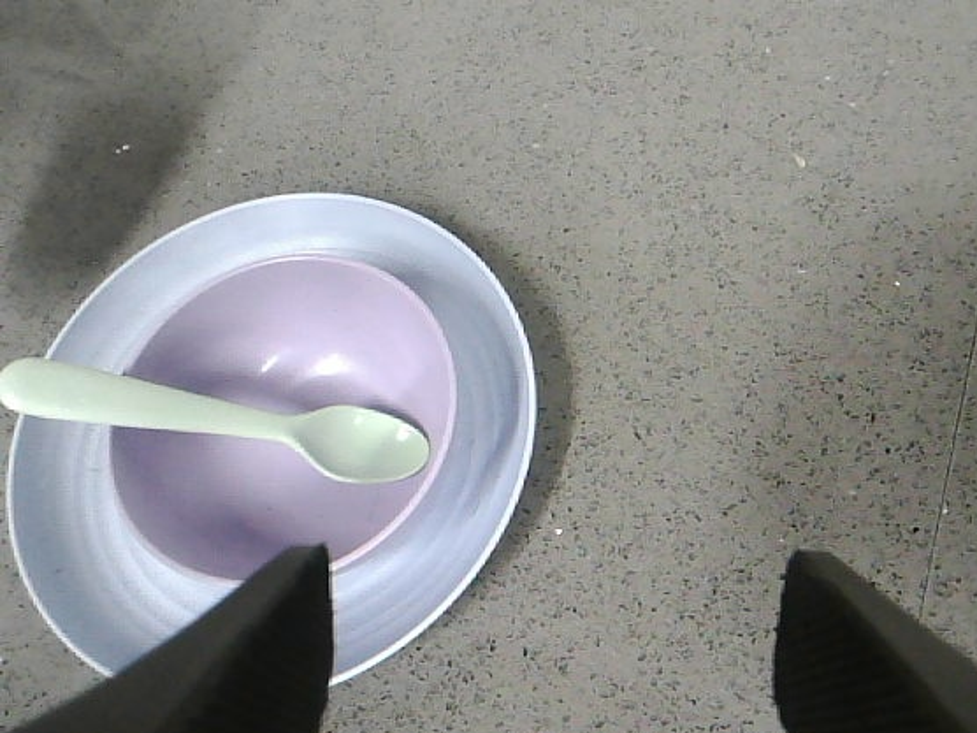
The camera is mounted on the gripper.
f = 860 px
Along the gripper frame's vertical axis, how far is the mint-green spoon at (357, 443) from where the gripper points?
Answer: Down by 78 mm
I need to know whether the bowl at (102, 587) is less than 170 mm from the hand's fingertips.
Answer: No
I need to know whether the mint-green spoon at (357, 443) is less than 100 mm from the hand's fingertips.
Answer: No
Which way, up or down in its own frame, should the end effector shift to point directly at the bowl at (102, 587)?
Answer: Down
